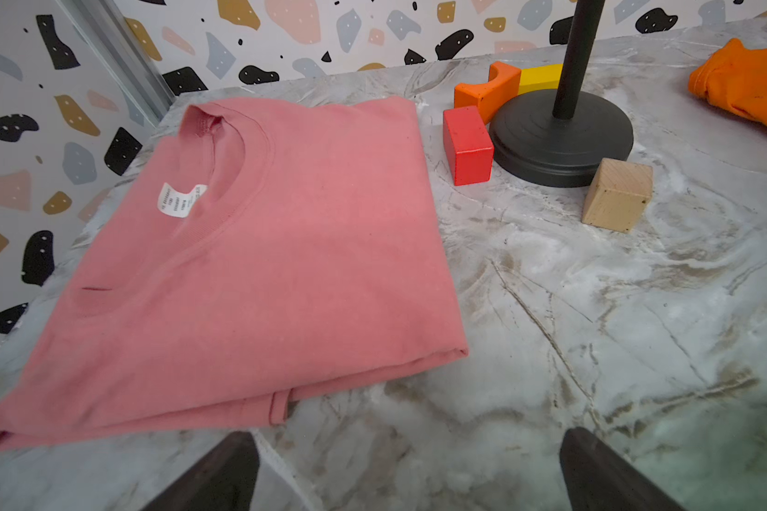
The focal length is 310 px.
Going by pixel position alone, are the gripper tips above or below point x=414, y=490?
above

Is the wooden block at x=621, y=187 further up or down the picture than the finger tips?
up

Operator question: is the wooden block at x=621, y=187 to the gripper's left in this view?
no

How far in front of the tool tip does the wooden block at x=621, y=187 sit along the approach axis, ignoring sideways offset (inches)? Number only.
4.9

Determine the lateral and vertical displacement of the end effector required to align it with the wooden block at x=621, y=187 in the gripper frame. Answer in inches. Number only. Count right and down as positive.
[4.9, -1.7]

